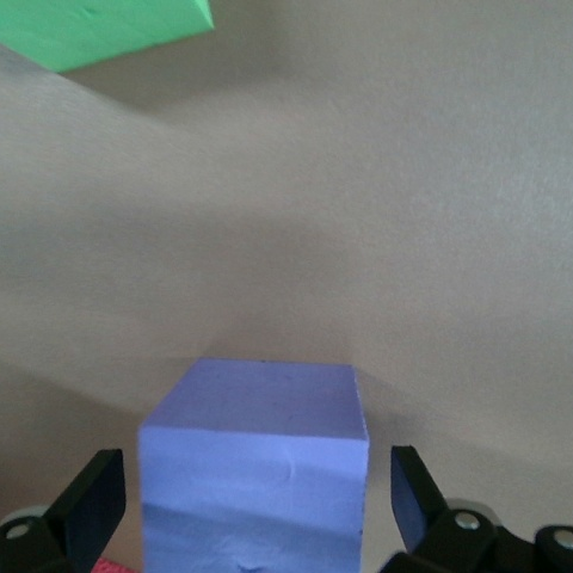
how far is the blue block away from the gripper tips
A: 2.7 cm
B: 1.5 cm
C: 5.1 cm
D: 0.8 cm
C
